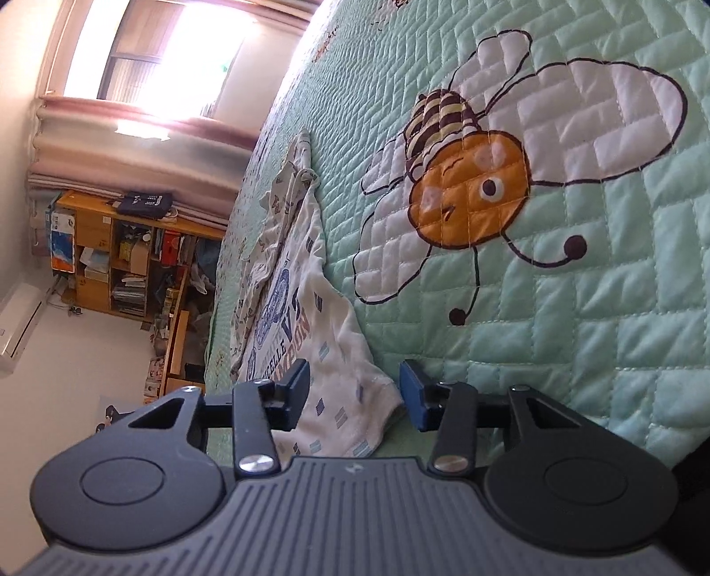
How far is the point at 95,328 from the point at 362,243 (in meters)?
2.93

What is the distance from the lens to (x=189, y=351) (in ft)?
7.32

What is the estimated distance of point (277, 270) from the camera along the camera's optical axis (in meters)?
0.42

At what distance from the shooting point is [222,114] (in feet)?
6.83

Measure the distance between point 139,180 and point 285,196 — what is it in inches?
94.64

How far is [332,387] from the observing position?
20.6 cm

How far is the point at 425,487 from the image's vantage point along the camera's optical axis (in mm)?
52

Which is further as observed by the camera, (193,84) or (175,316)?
(193,84)

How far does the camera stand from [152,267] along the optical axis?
2.27 metres

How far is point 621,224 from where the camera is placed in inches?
2.90

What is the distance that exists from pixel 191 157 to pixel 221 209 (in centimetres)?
47.7

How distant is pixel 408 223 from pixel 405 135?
0.06m

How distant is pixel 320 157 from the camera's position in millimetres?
382

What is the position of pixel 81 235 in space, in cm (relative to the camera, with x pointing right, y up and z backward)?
(-212.9, 41.4, -188.6)

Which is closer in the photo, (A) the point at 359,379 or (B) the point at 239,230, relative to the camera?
(A) the point at 359,379

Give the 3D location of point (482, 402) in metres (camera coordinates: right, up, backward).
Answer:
(0.034, -0.031, -0.082)

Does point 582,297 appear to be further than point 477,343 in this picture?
No

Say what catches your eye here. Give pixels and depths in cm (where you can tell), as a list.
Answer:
- T-shirt (342,381): 19.6 cm
- curtained window (147,53)
- bedspread (599,355): 7.5 cm
